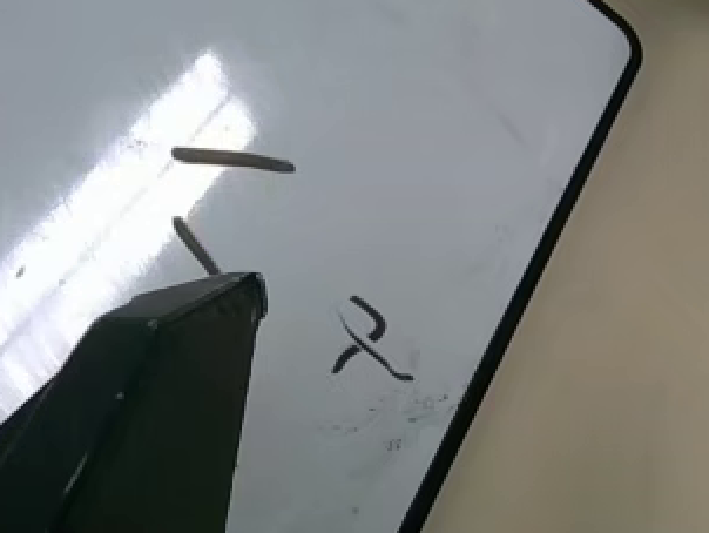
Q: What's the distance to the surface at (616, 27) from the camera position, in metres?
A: 0.308 metres.
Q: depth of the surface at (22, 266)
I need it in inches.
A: 8.0 inches.
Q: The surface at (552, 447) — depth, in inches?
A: 8.7 inches.
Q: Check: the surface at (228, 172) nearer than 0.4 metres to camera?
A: Yes.
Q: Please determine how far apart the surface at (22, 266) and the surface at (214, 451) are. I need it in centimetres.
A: 12.7 centimetres.
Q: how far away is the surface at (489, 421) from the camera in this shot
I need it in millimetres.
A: 232 millimetres.
